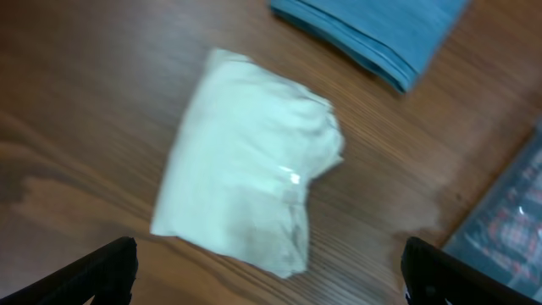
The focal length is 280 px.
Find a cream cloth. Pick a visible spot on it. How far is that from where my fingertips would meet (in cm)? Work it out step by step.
Where the fingertips would meet: pixel (269, 250), depth ≈ 9.5 cm
Cream cloth: pixel (250, 191), depth ≈ 25.8 cm
Forward = object depth - fingertip depth = 25.8 - 9.5 = 16.3 cm
Right of the fingertips ≈ -1.9 cm
Down from the fingertips ≈ 0.2 cm
Distance = sqrt(forward^2 + right^2 + down^2) = sqrt(16.3^2 + (-1.9)^2 + 0.2^2) = 16.4 cm
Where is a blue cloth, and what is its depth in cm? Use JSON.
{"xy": [373, 30], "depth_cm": 26.1}
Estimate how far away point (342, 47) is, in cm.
28.1
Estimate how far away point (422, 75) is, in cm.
32.1
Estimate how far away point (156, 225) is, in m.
0.263
